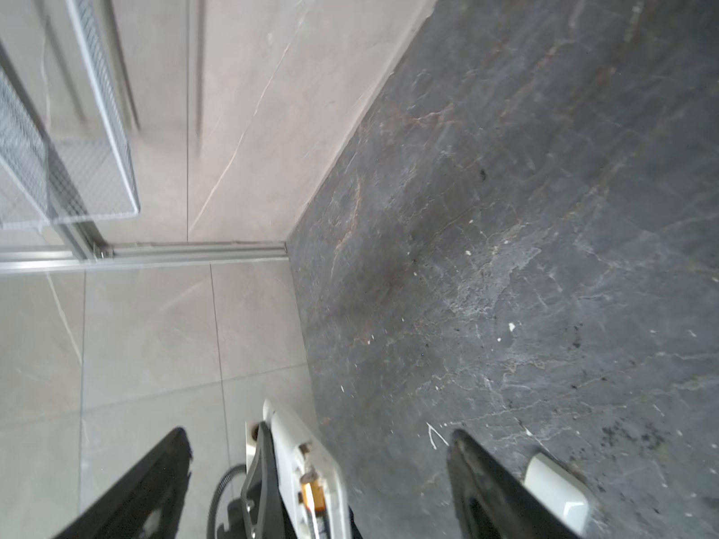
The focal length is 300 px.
What is the depth value of the seated battery located at (310,490)?
Answer: Around 0.135 m.
Depth estimate for the surface at (178,293), please.
Answer: Approximately 0.641 m.
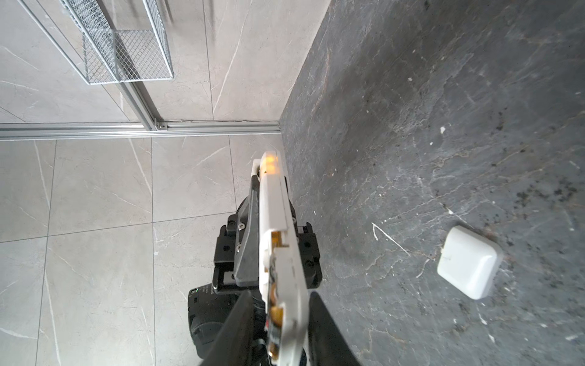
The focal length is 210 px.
What is the depth value of the surface at (389,289)?
Answer: Around 0.294 m.
Depth estimate for the remote located at (278,221), please.
Answer: Approximately 0.098 m.
